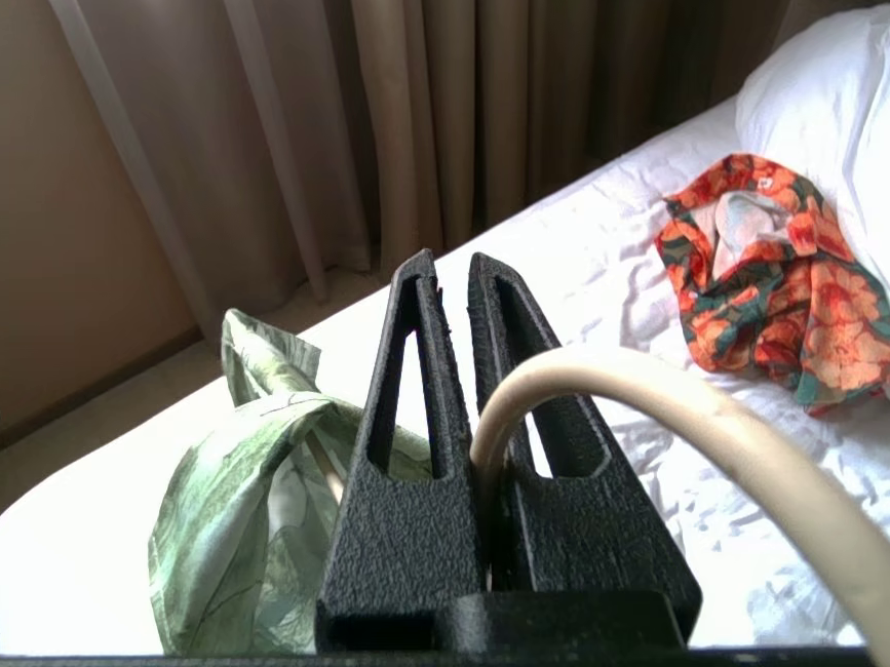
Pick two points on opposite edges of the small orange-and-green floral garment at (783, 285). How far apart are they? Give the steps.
Physical span ≈ 25.4 cm
Opposite edges: (688, 344), (849, 245)
Span in pixels = √((849 - 688)² + (344 - 245)²) = 189 px
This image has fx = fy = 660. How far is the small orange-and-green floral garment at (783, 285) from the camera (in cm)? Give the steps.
Distance = focal length · physical span / span in pixels = 660 · 25.4 / 189 = 88.7 cm
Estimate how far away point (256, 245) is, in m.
1.930
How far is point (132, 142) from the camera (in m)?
1.558
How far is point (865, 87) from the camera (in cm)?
95.9
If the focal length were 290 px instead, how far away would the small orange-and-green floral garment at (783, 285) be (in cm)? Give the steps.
Distance = focal length · physical span / span in pixels = 290 · 25.4 / 189 = 39.0 cm
